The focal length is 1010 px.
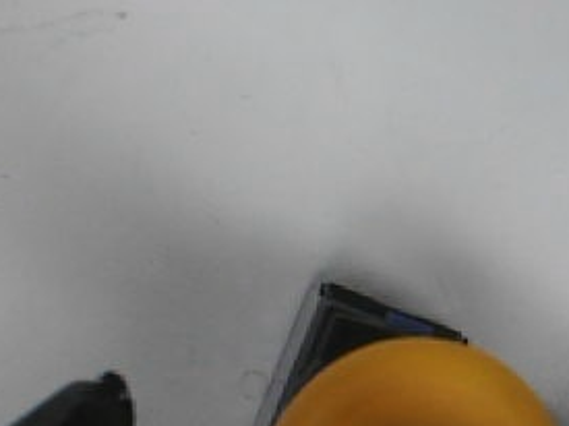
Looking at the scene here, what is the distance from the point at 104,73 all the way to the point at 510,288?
0.088 metres

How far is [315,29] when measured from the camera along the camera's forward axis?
7.79 inches

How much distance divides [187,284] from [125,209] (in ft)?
0.059

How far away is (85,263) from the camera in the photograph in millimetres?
195

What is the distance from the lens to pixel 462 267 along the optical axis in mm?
199

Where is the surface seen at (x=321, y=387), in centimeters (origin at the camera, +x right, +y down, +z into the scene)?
(0.5, 2.2, 12.6)

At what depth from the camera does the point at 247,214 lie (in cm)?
19.7

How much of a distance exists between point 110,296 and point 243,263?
0.025m

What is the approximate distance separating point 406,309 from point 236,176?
0.138ft

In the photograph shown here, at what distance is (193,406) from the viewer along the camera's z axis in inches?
7.73

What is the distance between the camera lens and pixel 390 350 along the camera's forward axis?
127mm

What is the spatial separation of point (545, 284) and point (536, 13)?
0.180 ft

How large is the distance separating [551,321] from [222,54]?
84 millimetres

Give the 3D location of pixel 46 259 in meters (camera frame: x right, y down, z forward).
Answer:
(-0.043, 0.009, 0.195)

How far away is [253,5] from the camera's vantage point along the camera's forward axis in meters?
0.197

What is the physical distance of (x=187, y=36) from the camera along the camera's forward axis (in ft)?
0.645

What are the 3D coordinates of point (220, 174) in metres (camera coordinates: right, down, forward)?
(-0.012, -0.007, 0.197)

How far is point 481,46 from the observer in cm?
20.0
